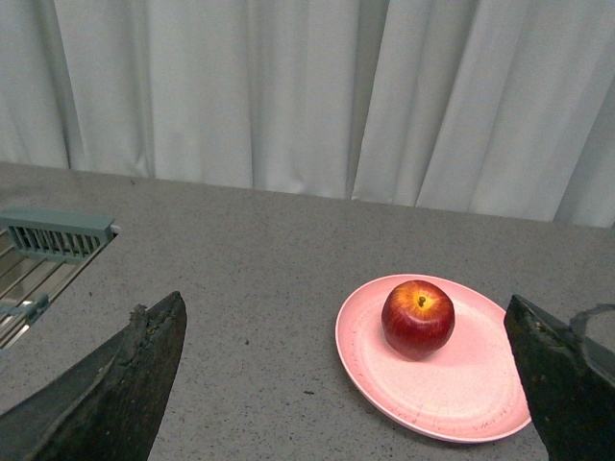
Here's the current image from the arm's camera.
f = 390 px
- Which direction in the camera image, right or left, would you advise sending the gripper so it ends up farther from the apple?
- left
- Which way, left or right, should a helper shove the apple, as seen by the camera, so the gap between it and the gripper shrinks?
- left
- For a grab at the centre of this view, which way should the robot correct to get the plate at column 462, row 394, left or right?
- right
